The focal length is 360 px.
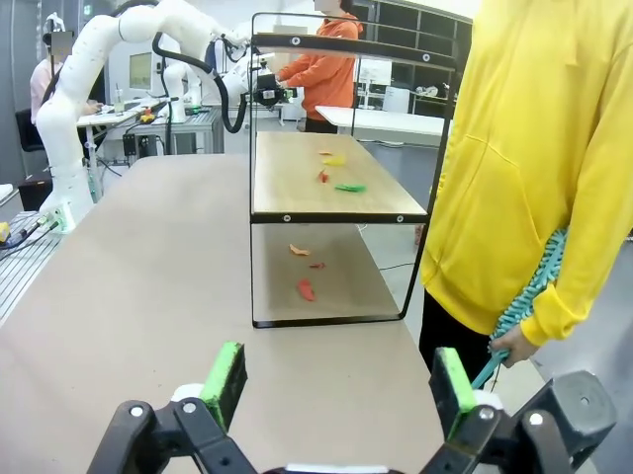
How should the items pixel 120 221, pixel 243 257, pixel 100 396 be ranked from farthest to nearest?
pixel 120 221 → pixel 243 257 → pixel 100 396

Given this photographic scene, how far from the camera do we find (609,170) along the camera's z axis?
0.33m

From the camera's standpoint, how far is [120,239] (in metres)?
0.69

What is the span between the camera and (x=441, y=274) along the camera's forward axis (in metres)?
0.64

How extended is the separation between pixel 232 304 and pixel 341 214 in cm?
21.2

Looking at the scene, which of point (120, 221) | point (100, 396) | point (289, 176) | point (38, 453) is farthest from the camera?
point (120, 221)

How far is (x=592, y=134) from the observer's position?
0.35 metres

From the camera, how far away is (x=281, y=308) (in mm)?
472

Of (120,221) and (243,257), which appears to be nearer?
(243,257)

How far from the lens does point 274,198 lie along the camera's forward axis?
40.1 cm

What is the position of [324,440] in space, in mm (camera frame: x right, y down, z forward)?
(15, 179, 299)

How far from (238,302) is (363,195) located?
0.23 m

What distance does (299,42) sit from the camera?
1.028 ft

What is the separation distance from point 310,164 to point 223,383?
0.42 metres

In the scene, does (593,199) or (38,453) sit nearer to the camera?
(38,453)

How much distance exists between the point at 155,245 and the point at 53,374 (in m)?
0.34

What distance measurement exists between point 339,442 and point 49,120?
1045 mm

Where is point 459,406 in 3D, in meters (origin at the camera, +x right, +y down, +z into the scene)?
(0.044, 0.047, 0.092)

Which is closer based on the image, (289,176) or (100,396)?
(100,396)

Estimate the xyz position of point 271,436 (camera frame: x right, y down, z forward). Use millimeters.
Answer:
(-34, 179, 306)

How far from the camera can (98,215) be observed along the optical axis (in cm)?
82.9

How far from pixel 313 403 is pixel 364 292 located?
7.59 inches

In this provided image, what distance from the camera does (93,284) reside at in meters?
0.55
